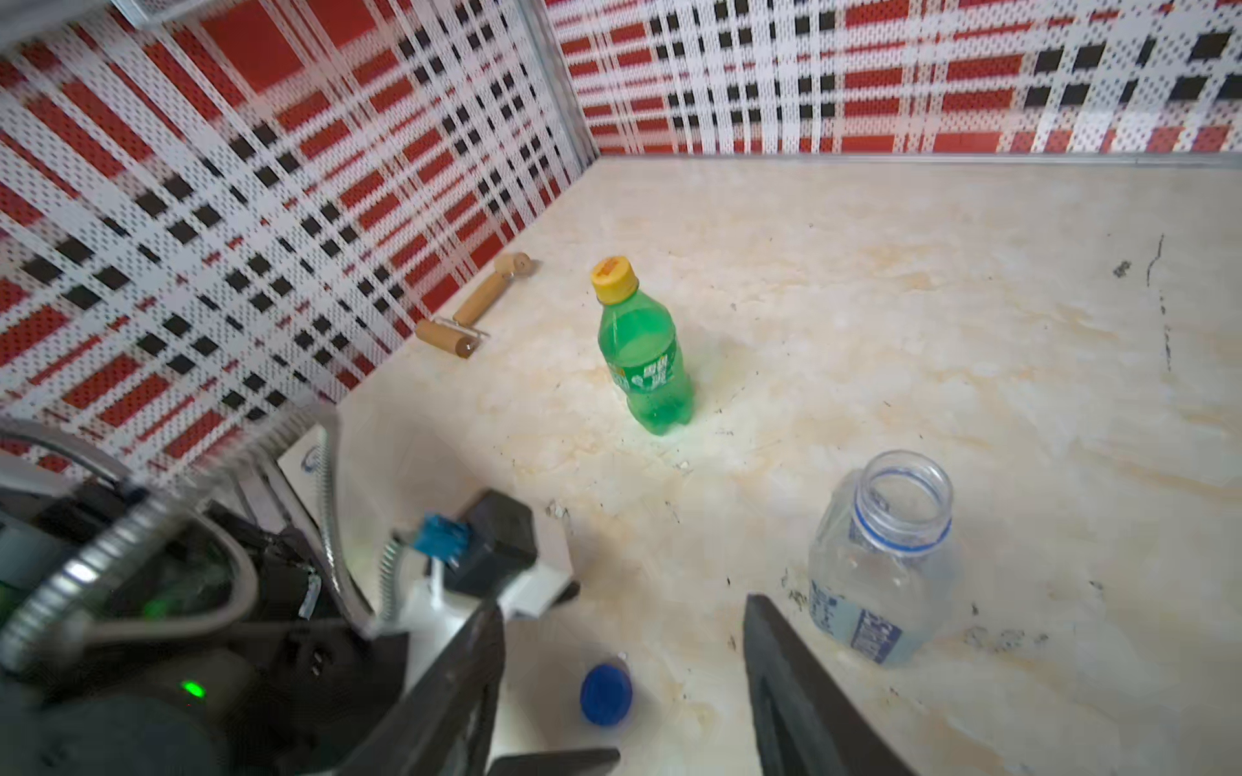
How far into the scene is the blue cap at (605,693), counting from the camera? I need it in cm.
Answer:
Relative to the camera, the blue cap at (605,693) sits at a depth of 28.5 centimeters.
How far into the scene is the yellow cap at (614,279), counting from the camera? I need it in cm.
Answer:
Relative to the camera, the yellow cap at (614,279) sits at a depth of 29.9 centimeters.
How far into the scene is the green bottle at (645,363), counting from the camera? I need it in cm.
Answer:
Relative to the camera, the green bottle at (645,363) sits at a depth of 32.9 centimeters.
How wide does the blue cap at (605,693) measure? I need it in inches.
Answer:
The width of the blue cap at (605,693) is 1.4 inches.
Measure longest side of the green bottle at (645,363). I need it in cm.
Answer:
The true length of the green bottle at (645,363), not its pixel size, is 15.2 centimeters.
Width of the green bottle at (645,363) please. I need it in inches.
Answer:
Measured across, the green bottle at (645,363) comes to 2.3 inches.
